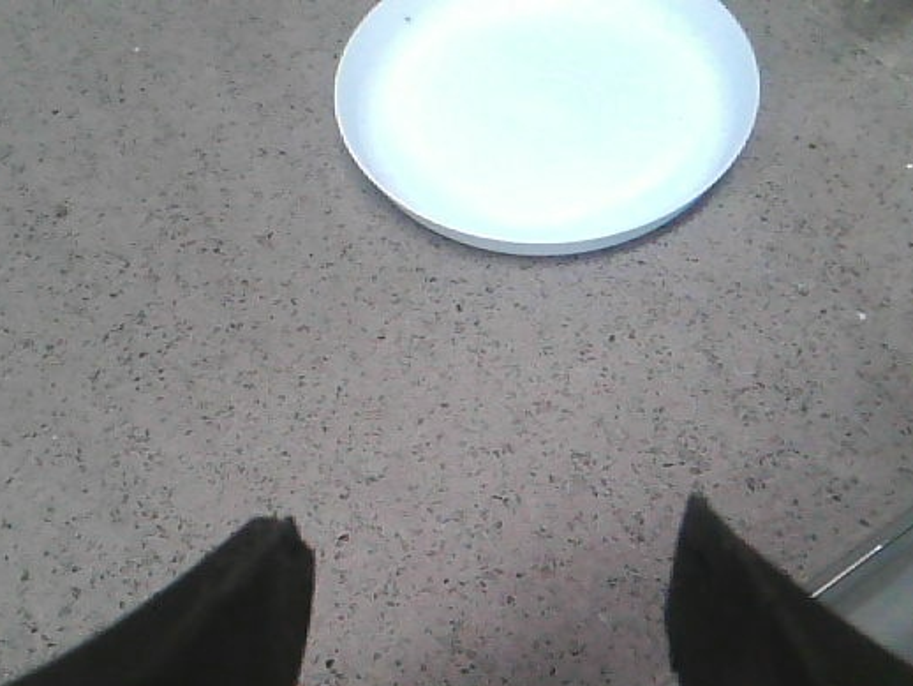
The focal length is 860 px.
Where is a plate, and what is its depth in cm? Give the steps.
Pixel: (533, 127)
Endpoints: (341, 127), (751, 127)
Span in pixels = 751 − 341 = 410 px
True span ≈ 17.3 cm
Distance = focal length × true span / span in pixels = 860 × 17.3 / 410 = 36.3 cm
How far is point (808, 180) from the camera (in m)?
0.368
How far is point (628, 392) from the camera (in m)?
0.322
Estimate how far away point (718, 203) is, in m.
0.363
